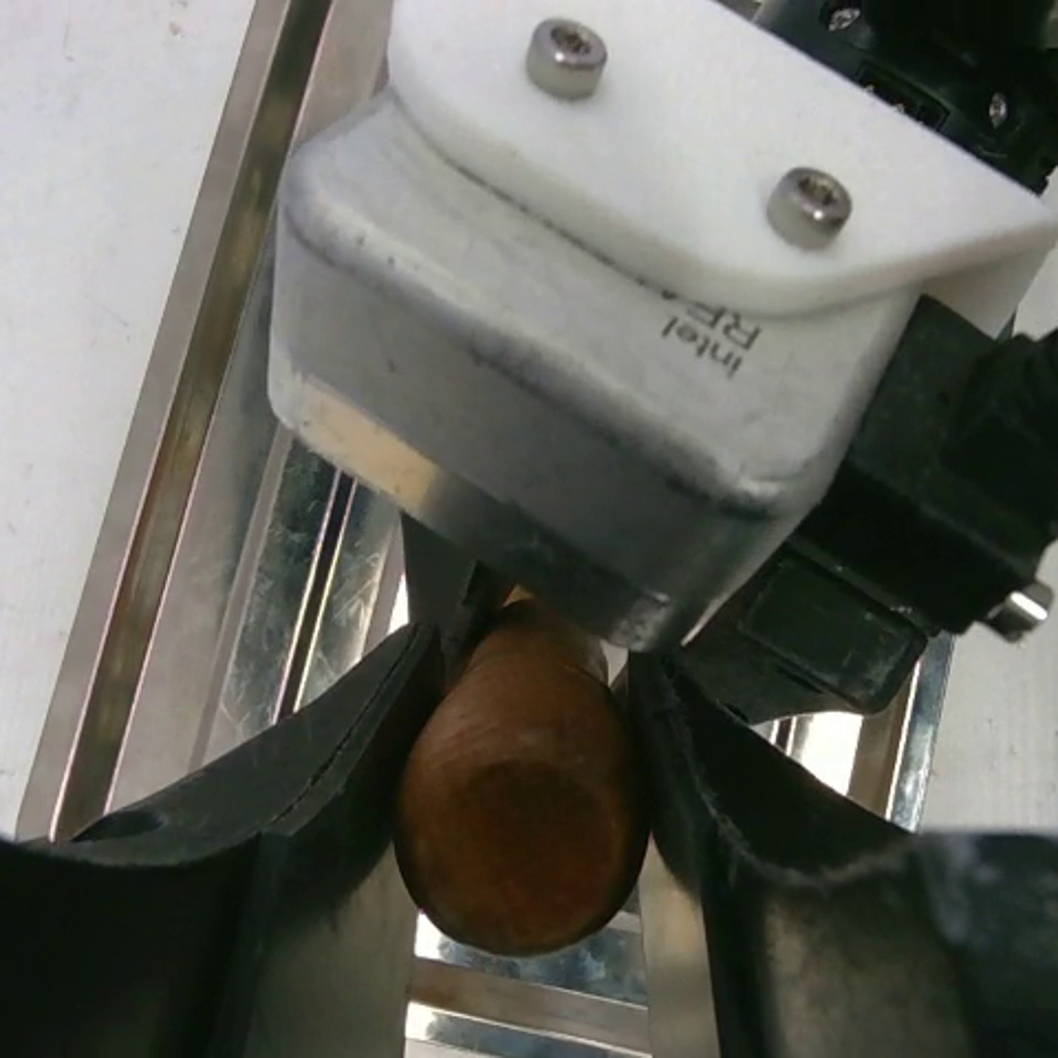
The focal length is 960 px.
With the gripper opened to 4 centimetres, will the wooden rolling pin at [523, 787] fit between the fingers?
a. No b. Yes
b
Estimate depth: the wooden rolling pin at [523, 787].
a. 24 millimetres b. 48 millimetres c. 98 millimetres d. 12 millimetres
c
